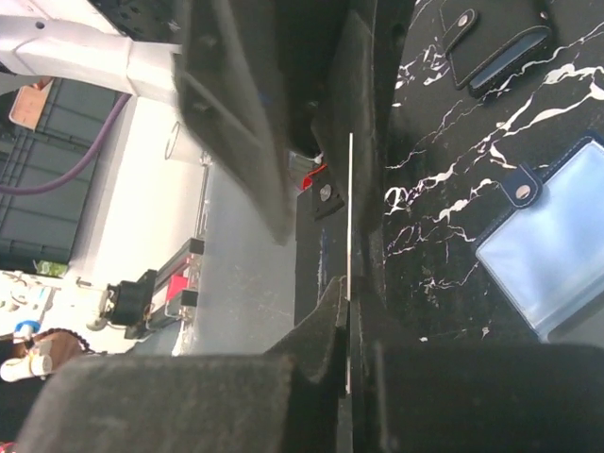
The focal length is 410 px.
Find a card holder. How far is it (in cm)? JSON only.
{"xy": [498, 30], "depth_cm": 29.8}
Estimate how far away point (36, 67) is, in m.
0.369
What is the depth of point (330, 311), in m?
0.102
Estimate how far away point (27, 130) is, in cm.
201.9
